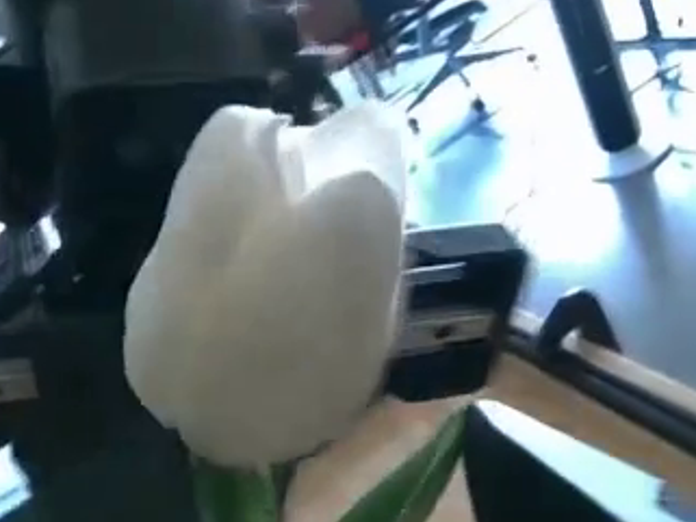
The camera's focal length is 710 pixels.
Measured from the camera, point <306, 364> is 4.0 in away.
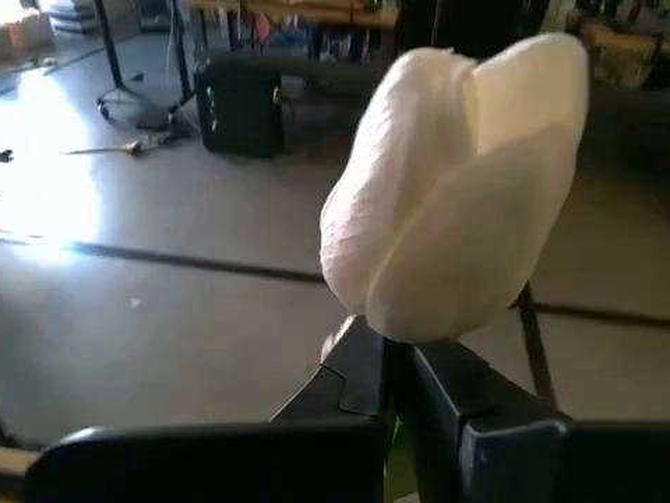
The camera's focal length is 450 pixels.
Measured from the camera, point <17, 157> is 112.0 in away.
